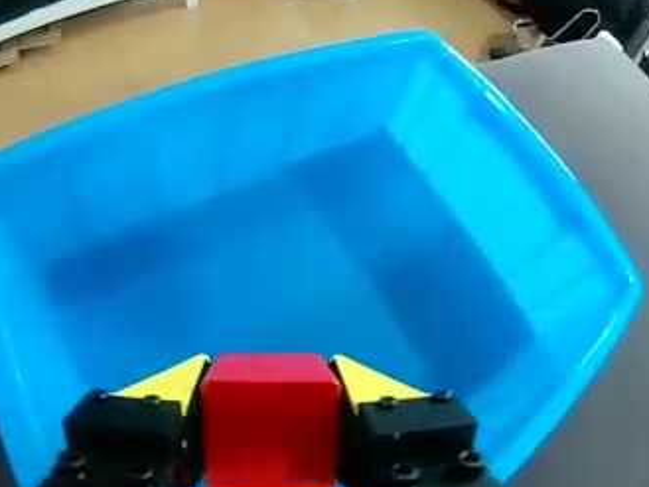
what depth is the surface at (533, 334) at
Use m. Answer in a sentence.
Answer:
The surface at (533, 334) has a depth from the camera of 0.198 m.
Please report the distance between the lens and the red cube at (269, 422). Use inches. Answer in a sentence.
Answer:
Relative to the camera, the red cube at (269, 422) sits at a depth of 3.5 in.
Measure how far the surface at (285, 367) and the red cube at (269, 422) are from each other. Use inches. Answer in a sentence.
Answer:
As the crow flies, the surface at (285, 367) to the red cube at (269, 422) is 0.6 in.
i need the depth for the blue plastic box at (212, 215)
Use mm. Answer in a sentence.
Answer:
The estimated depth of the blue plastic box at (212, 215) from the camera is 188 mm.
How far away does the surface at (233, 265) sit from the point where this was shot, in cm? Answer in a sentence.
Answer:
The range from the camera to the surface at (233, 265) is 18.1 cm.
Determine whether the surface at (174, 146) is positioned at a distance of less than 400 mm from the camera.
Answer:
yep
